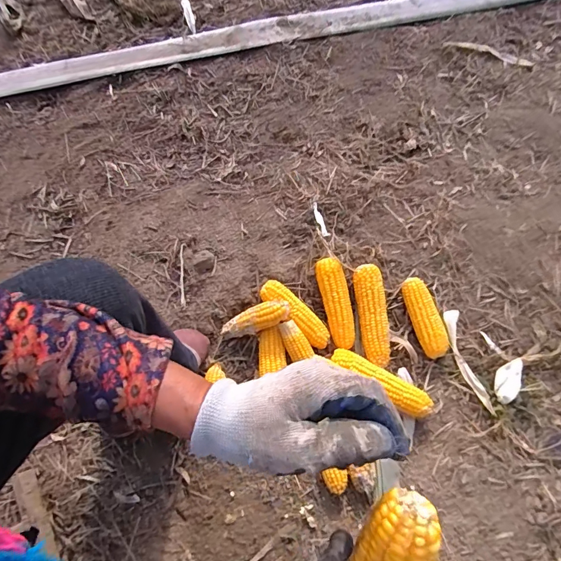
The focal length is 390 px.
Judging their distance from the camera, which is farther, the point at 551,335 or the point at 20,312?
the point at 551,335

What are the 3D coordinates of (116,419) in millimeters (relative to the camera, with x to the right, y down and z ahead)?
(-118, 99, 277)

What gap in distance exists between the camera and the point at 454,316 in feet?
2.610

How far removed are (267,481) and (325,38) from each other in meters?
1.116

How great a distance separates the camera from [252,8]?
115.7 centimetres

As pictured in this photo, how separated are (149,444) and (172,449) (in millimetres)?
44

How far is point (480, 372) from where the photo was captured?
0.764 meters

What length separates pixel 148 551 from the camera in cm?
63.8

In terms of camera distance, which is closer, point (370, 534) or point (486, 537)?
point (370, 534)

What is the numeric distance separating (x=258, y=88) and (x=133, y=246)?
1.808 feet

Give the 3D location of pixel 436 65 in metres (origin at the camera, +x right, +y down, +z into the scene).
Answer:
(0.427, -0.594, 1.098)

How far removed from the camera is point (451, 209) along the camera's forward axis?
89.2 cm

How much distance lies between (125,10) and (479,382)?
1.375 metres

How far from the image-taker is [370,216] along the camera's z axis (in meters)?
0.871

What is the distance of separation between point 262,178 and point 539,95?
76.9 centimetres

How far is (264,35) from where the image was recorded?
1091 mm

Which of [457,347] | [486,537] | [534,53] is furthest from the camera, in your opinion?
[534,53]

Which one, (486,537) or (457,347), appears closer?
(486,537)

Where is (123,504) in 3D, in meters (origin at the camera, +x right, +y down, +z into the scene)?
(-0.268, 0.381, 0.663)

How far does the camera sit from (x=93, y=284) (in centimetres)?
36.0

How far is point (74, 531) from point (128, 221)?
1.947 ft

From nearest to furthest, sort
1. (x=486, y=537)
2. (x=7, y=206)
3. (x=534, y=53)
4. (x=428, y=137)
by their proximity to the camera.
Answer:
(x=486, y=537)
(x=7, y=206)
(x=428, y=137)
(x=534, y=53)

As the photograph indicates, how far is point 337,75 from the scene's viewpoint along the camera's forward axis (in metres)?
1.062
